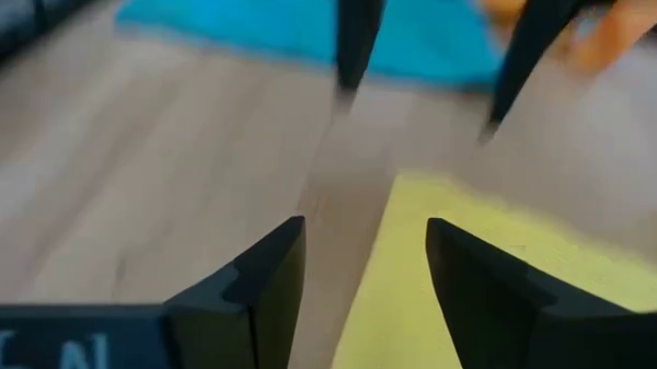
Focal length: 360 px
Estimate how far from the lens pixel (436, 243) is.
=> 3.8 inches
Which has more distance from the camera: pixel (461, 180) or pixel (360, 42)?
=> Pixel (461, 180)
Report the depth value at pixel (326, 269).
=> 7.1 inches
